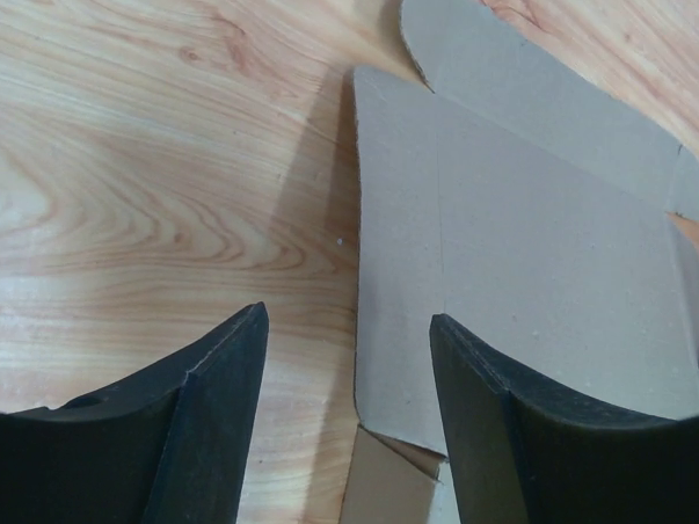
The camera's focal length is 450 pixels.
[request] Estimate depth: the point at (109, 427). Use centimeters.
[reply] 5.4
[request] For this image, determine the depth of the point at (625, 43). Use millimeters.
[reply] 331
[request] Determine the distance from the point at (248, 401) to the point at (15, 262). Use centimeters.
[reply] 10.1
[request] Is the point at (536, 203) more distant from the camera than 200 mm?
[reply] yes
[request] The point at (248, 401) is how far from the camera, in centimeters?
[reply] 12.6
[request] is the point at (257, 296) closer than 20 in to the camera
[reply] yes
